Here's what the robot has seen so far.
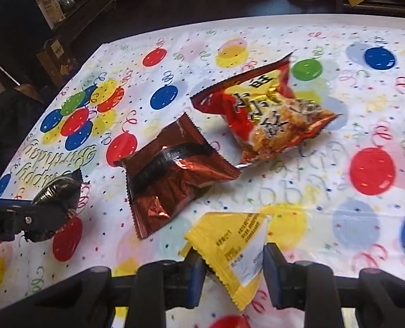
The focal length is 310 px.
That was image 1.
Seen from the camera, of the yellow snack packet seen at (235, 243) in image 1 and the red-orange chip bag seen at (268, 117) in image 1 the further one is the red-orange chip bag.
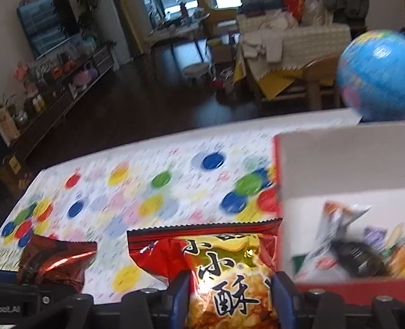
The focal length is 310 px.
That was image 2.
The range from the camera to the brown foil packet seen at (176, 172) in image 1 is 25 cm.
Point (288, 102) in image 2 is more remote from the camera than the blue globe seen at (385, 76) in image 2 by 181 cm.
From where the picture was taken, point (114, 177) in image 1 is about 33 cm away.
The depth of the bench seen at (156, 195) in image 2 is 53 cm.
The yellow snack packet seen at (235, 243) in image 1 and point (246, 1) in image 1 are 243 cm apart.
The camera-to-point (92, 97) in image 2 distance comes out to 366 cm.
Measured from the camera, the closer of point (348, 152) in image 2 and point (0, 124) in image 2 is point (348, 152) in image 2.
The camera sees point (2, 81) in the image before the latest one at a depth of 197 cm.
